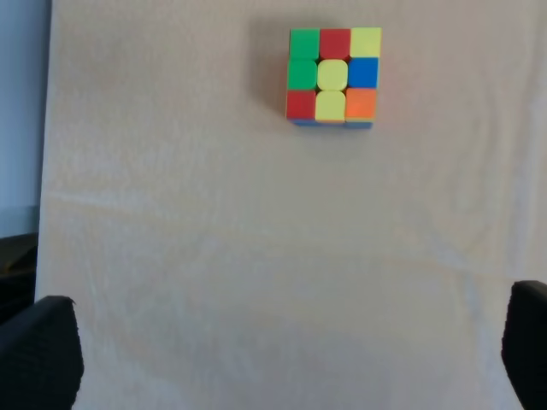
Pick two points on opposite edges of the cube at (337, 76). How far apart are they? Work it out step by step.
Actual span ≈ 5.5 cm
Edges: (287, 73), (378, 79)
Apparent span = √((378 - 287)² + (79 - 73)²) = 91 px
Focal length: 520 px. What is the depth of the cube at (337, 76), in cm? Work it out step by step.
Distance from the camera = focal length · actual span / apparent span = 520 · 5.5 / 91 = 31.4 cm
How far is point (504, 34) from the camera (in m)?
0.356
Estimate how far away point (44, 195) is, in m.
0.416
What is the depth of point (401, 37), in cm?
36.6
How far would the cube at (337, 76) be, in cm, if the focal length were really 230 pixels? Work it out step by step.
Distance from the camera = focal length · actual span / apparent span = 230 · 5.5 / 91 = 13.9 cm
